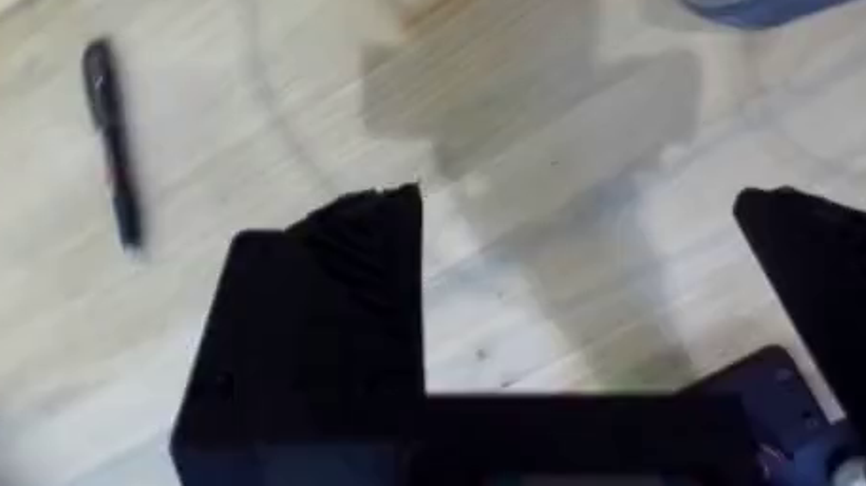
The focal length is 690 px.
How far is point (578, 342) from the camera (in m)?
0.440
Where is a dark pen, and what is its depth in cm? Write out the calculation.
Pixel: (109, 145)
Edges: (92, 42), (137, 252)
Apparent size = sqrt((137 - 92)**2 + (252 - 42)**2) = 215 px
True size ~ 13.0 cm
Distance from the camera = focal length * true size / apparent size = 690 * 13.0 / 215 = 41.7 cm
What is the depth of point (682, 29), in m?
0.388
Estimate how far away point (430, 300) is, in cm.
43.7
